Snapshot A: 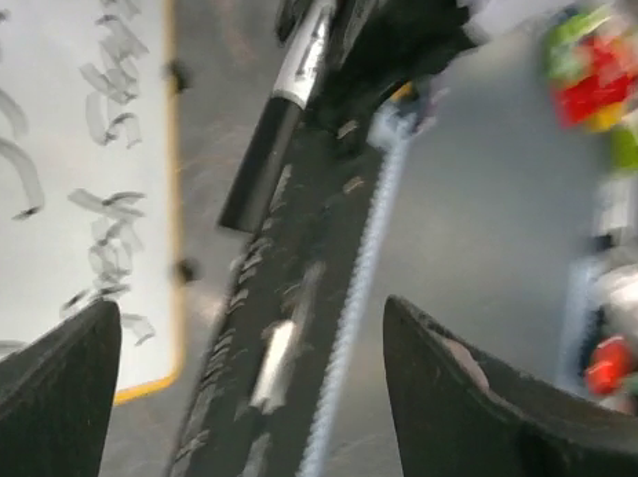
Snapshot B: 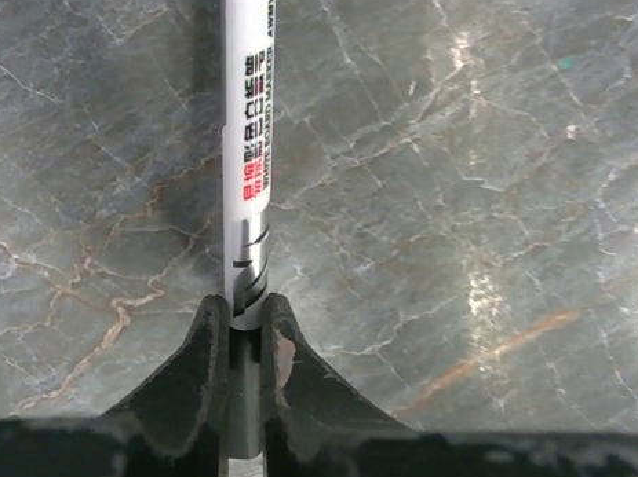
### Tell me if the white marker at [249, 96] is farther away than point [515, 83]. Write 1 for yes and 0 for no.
0

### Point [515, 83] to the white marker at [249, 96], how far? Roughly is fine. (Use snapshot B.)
0.06 metres

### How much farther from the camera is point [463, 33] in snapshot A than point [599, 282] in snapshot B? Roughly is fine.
0.31 metres

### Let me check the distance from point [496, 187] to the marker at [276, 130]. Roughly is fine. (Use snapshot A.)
0.63 metres

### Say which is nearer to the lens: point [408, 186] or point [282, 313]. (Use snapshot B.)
Point [282, 313]

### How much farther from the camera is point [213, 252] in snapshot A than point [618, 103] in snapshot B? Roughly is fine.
0.34 metres

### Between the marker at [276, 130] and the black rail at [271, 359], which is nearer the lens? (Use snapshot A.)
The marker

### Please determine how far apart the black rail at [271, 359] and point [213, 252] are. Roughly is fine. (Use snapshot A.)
0.11 metres

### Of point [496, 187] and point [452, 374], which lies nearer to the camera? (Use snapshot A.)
Point [452, 374]

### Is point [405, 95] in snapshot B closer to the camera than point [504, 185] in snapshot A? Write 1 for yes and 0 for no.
1

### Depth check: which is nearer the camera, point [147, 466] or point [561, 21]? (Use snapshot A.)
Point [147, 466]

